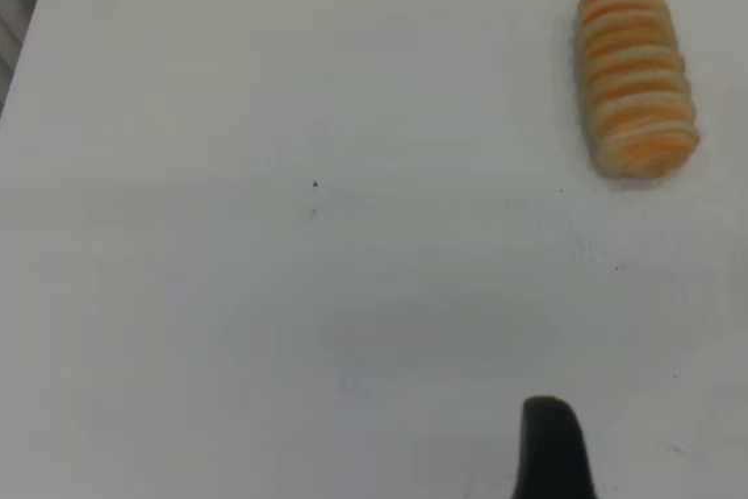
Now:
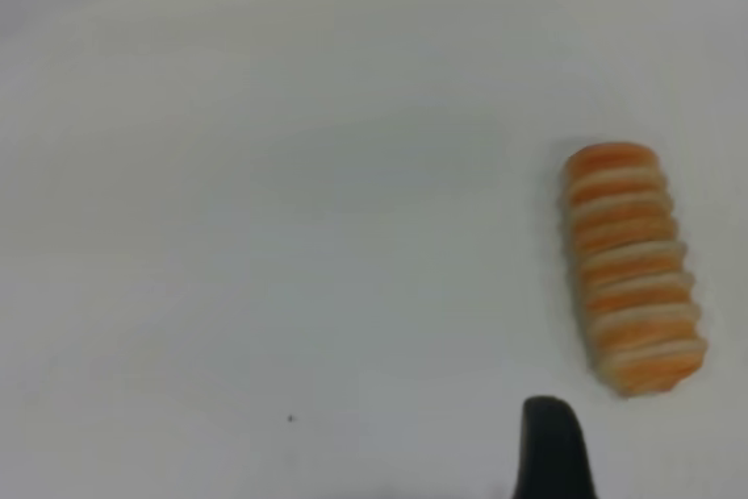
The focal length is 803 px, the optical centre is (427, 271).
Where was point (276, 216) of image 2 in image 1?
[315, 40]
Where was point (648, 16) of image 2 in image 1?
out of view
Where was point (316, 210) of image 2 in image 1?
[351, 36]
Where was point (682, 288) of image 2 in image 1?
[679, 85]
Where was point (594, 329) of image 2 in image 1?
[596, 120]
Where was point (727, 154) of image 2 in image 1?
[725, 12]
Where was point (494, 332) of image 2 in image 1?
[505, 136]
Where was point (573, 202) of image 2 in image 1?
[583, 25]
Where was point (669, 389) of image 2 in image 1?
[664, 174]
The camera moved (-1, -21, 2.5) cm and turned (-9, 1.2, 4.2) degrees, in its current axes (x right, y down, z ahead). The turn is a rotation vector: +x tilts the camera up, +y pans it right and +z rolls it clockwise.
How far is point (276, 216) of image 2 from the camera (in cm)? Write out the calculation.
Same point in image 1: (315, 40)
Lens distortion: small
Without the rotation = (315, 40) rotated by (9, -1.2, -4.2) degrees = (268, -95)
Parallax in y = -95 − 216 = -311 px
Pixels from centre = -95 − 271 = -366 px
Depth = (focal length × move down − pixels from centre × move ahead) ÷ parallax = (803 × (-21) − (-366) × 2.5) ÷ (-311) = (-16863 − (-915)) ÷ (-311) = -15948 ÷ (-311) = 51.3 cm
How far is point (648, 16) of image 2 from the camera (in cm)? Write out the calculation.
Same point in image 1: out of view, so can't triangulate
Depth ≈ 55.4 cm
